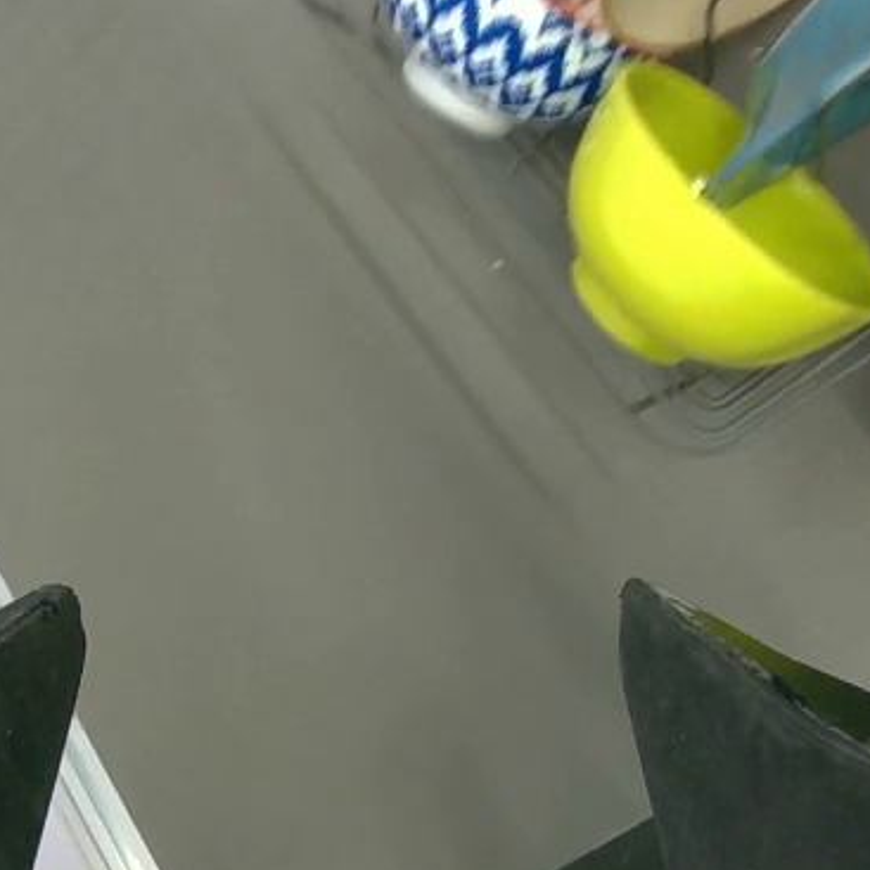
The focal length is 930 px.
Check whether the small patterned bowl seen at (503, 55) lies right of the TCP. (Y/N) Y
Robot, how far forward along the tool axis is the small patterned bowl from your fingertips? In mm, please. Digits only. 213
